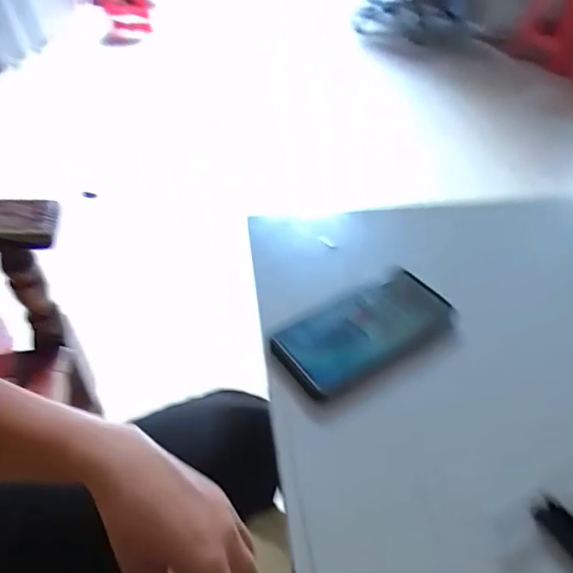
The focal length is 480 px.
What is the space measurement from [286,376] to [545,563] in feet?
0.73

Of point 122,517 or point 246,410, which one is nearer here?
point 122,517

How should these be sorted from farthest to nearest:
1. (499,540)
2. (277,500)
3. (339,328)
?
(277,500)
(339,328)
(499,540)

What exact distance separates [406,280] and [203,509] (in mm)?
284

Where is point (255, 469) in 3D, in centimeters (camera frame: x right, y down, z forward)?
(-3.5, 20.6, 54.3)

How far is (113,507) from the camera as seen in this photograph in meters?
0.29

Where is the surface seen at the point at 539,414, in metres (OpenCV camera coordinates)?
(0.314, 0.159, 0.597)

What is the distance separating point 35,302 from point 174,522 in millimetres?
521

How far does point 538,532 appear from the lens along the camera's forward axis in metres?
0.32

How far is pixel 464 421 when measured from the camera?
62.2 cm

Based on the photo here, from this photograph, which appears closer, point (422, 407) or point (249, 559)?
point (249, 559)

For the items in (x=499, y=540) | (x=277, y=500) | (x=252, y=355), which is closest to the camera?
(x=499, y=540)

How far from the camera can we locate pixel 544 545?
0.32 meters

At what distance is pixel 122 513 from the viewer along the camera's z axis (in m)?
0.29

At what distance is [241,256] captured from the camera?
1745 mm

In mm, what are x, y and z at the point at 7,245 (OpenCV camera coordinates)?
(-354, -52, 611)

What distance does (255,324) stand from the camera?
202.8cm

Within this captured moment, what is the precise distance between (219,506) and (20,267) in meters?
0.48

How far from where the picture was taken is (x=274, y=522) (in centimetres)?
54.3

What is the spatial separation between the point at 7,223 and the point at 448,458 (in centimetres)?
64.3

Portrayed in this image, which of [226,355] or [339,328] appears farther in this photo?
[226,355]

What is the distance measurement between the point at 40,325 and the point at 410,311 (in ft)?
1.87

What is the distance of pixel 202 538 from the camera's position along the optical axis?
294 mm
